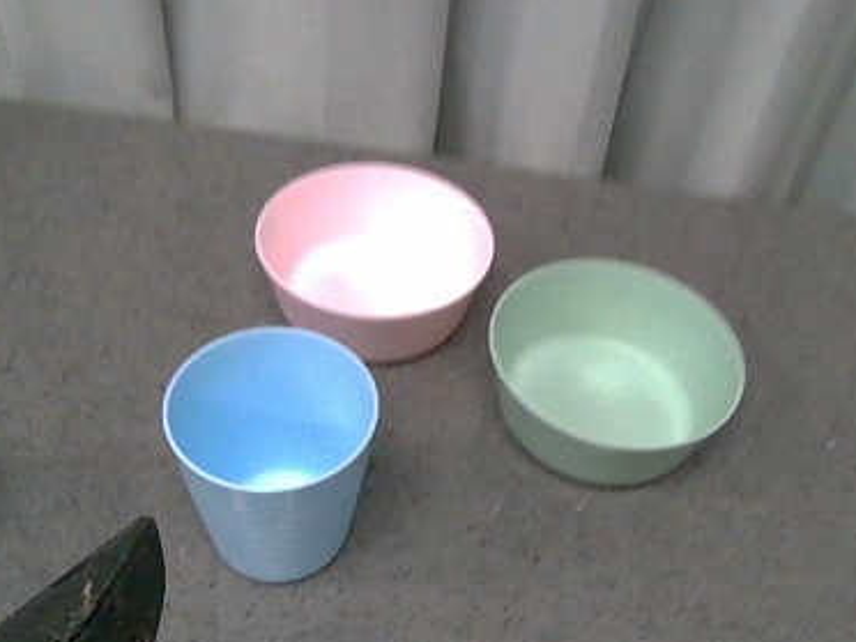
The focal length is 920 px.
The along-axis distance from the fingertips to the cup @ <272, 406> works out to 235 mm.
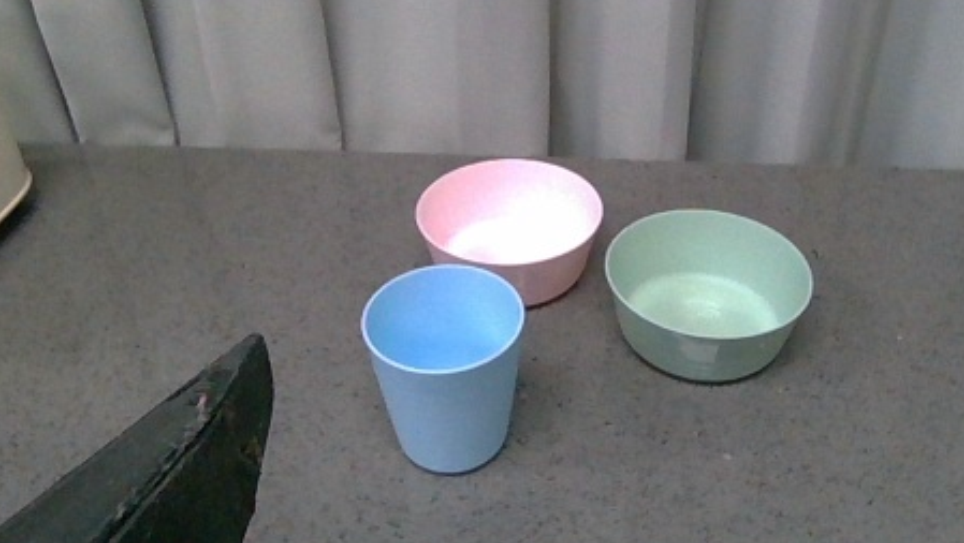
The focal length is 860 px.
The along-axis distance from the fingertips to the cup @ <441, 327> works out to 272 mm.
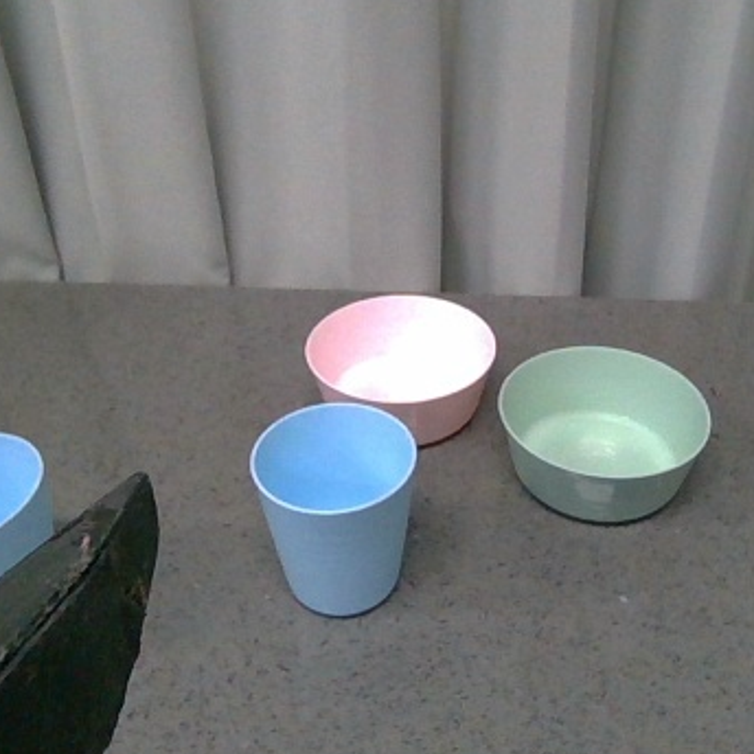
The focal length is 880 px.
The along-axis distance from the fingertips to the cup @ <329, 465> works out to 272 mm.
